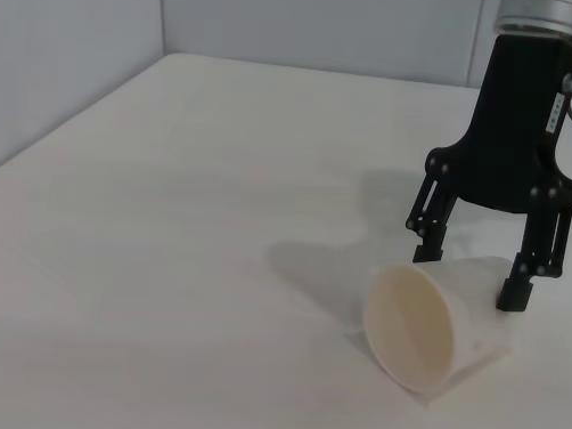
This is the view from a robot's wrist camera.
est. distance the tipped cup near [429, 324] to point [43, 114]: 455 millimeters
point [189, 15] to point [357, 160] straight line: 360 millimeters
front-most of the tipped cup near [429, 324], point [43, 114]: the tipped cup near [429, 324]
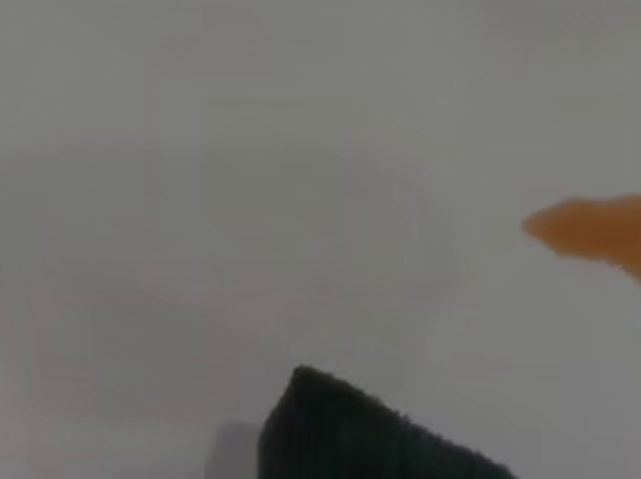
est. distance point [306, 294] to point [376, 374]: 21 millimeters
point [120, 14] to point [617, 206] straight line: 119 millimeters
